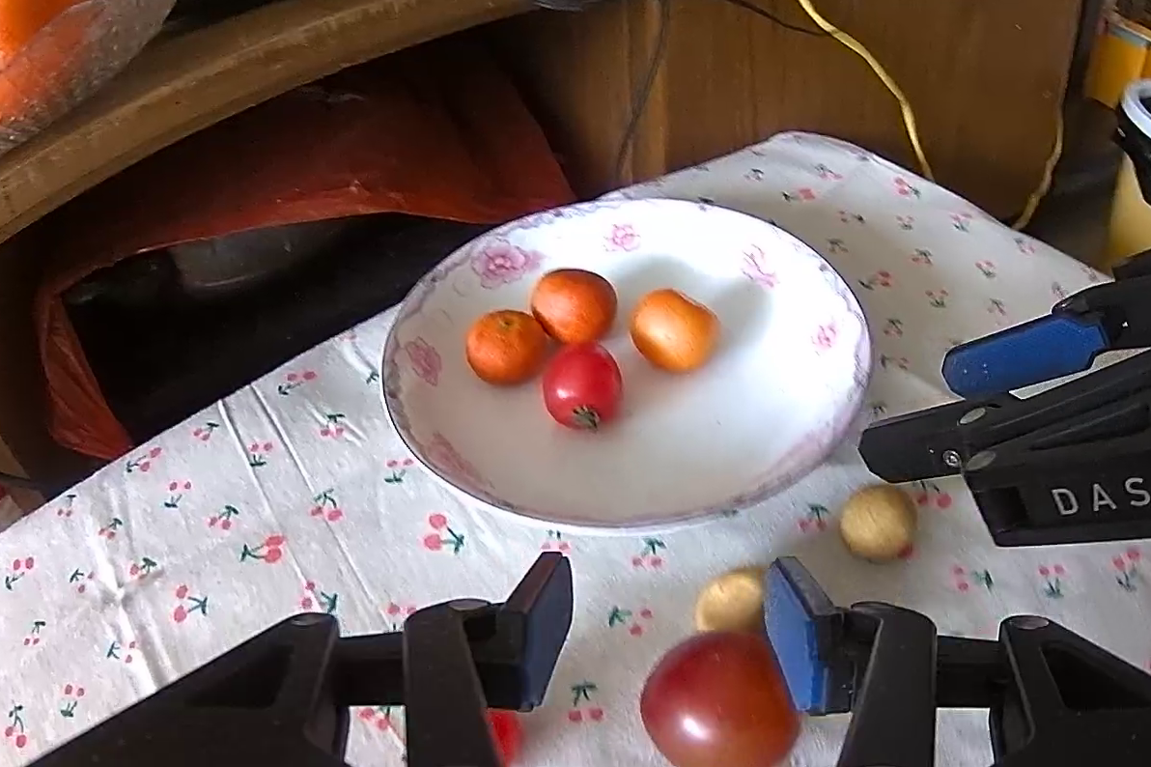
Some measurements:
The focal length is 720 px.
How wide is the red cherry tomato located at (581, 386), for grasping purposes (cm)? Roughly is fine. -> around 3 cm
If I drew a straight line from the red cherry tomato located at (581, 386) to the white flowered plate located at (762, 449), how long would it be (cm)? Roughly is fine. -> around 7 cm
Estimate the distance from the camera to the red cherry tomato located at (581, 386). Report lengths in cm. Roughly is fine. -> around 25 cm
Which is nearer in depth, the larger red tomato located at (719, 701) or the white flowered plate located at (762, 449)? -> the larger red tomato
